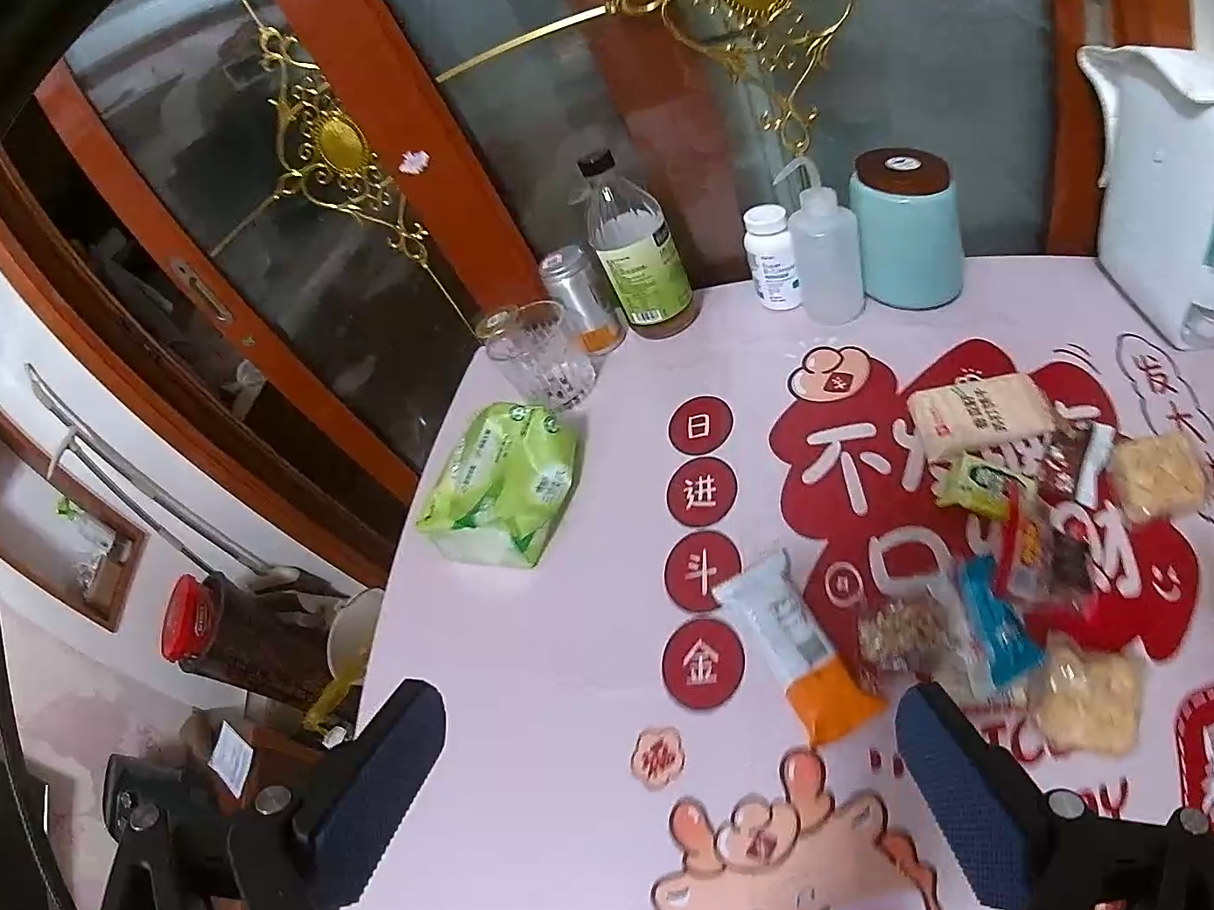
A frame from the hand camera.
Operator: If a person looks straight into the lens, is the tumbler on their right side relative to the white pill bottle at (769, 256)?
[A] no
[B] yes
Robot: [B]
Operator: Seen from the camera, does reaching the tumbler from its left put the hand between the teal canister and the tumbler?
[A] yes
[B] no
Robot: [B]
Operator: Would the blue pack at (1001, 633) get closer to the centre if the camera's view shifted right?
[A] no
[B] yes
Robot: [B]
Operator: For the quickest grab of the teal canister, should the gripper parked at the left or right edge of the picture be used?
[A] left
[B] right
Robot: [B]
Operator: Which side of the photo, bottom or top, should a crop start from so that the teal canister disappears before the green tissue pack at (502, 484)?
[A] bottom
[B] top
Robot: [B]
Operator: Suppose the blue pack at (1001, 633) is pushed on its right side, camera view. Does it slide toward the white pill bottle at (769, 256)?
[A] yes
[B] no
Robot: [A]
